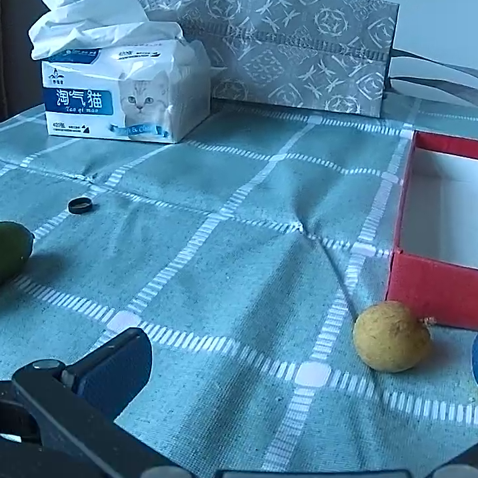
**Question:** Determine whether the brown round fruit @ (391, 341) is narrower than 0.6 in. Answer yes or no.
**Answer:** No.

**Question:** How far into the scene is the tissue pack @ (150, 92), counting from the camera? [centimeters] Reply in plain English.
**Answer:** The distance from the camera to the tissue pack @ (150, 92) is 37.2 cm.

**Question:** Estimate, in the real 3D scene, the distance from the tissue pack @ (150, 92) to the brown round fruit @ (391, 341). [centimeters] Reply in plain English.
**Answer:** Going straight from the tissue pack @ (150, 92) to the brown round fruit @ (391, 341) covers 28.4 cm.

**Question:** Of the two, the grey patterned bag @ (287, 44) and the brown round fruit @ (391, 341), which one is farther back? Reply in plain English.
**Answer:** Out of the grey patterned bag @ (287, 44) and the brown round fruit @ (391, 341), the one further from the camera is the grey patterned bag.

